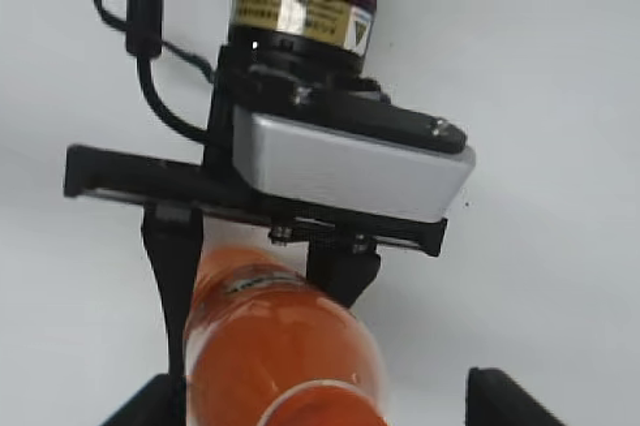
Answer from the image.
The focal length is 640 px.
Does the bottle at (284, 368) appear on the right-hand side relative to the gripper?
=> no
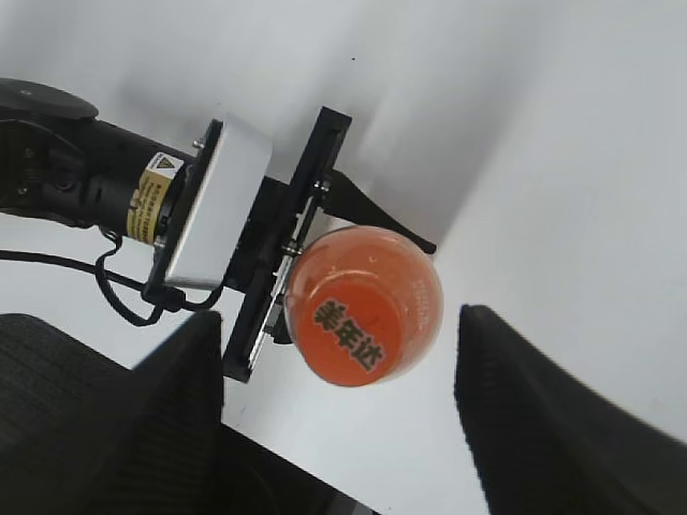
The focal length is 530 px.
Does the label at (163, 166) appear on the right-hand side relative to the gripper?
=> no
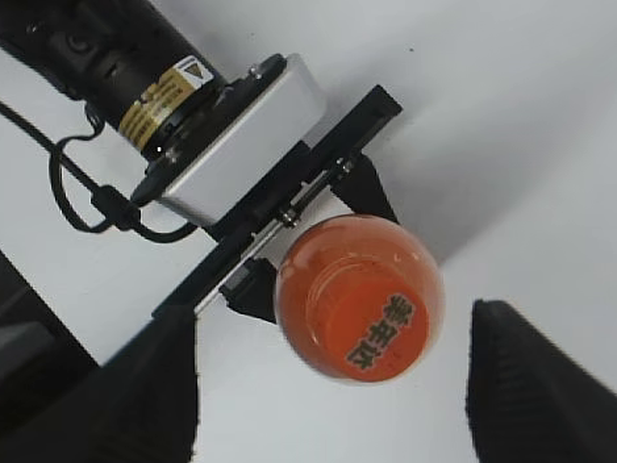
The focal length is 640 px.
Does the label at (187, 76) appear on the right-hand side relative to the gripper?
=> no
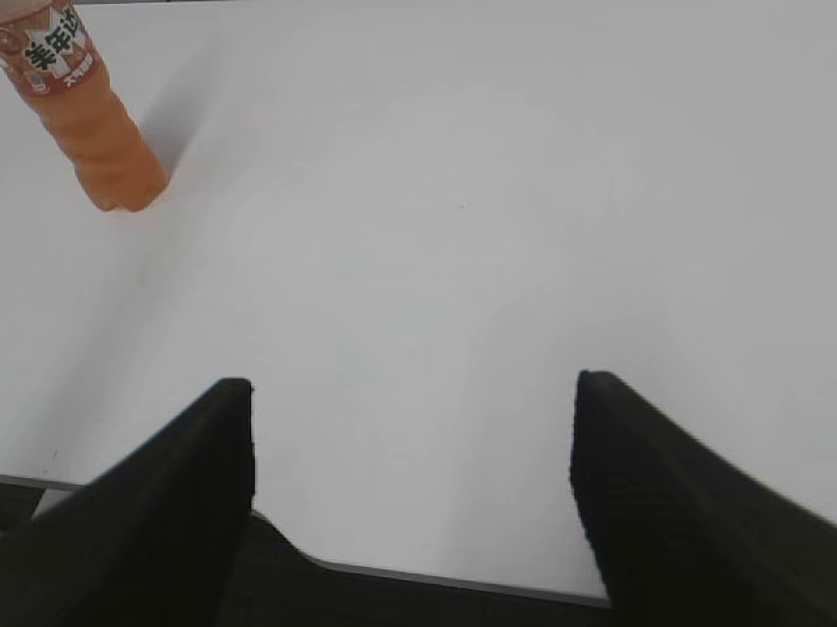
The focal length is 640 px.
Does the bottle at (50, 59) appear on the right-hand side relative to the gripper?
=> no
